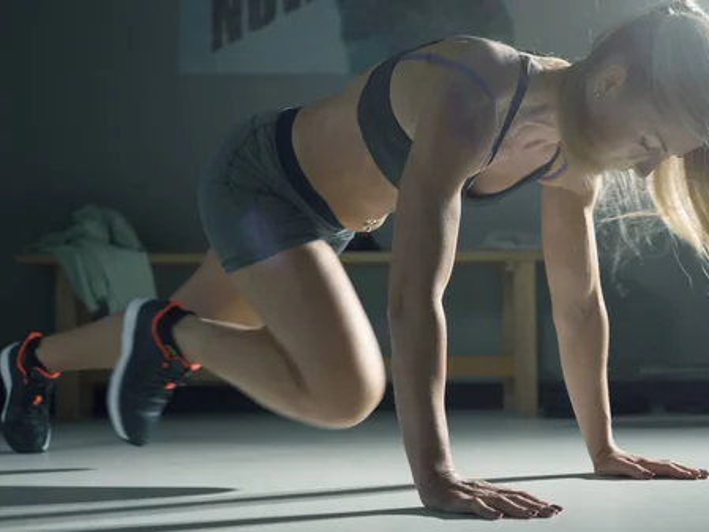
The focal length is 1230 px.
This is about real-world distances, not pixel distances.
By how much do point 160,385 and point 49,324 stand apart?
2549 mm

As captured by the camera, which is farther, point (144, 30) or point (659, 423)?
point (144, 30)

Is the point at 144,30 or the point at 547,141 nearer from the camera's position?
the point at 547,141

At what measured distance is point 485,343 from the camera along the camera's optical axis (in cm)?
478

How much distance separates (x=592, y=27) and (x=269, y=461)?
9.23 feet

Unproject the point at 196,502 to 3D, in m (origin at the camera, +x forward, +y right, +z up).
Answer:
(1.97, -0.25, -0.38)

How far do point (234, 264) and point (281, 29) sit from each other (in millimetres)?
2832

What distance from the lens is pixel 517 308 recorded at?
4272 millimetres

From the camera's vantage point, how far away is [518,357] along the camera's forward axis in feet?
14.1

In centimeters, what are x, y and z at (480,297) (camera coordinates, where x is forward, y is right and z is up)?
(479, 49, -12)

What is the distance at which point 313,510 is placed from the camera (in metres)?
1.84

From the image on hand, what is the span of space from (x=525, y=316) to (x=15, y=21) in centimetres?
230

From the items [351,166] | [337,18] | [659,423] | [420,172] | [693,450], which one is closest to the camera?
[420,172]

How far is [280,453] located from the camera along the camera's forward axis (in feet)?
9.46

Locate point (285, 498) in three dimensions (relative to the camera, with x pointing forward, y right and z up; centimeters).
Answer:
(202, -11, -38)

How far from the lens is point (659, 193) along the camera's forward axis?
6.31 ft

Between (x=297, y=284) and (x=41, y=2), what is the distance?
3.18 metres

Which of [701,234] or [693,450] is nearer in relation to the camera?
[701,234]

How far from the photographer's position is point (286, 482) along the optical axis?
226 centimetres

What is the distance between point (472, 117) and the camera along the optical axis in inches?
66.6

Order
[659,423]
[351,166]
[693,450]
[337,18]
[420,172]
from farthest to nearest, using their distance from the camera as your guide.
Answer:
[337,18] → [659,423] → [693,450] → [351,166] → [420,172]

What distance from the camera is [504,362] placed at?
14.2ft

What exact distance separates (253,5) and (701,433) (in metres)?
2.52
